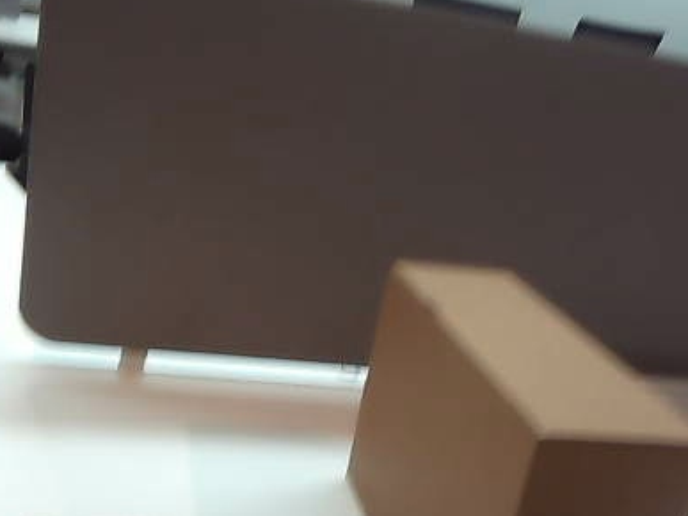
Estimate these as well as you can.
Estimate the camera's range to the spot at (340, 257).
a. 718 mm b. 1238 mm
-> a
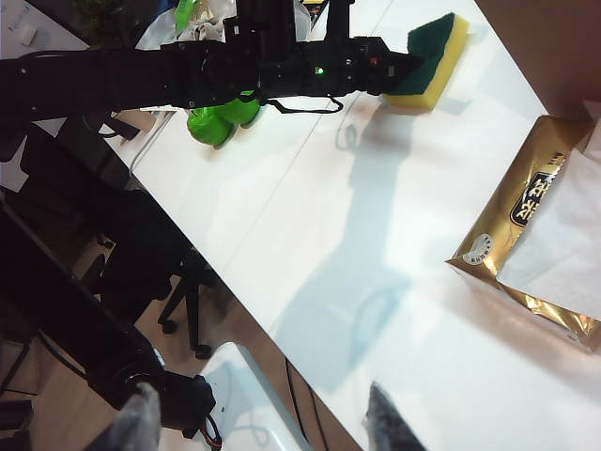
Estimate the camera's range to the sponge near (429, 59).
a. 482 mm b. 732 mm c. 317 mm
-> a
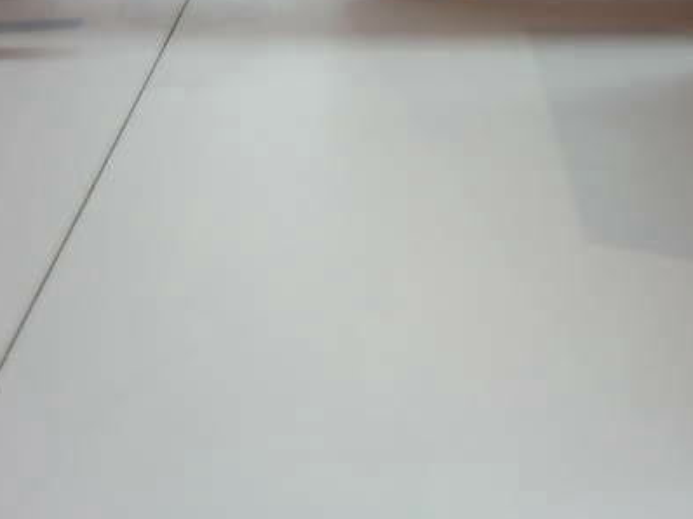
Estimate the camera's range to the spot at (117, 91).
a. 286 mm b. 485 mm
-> b
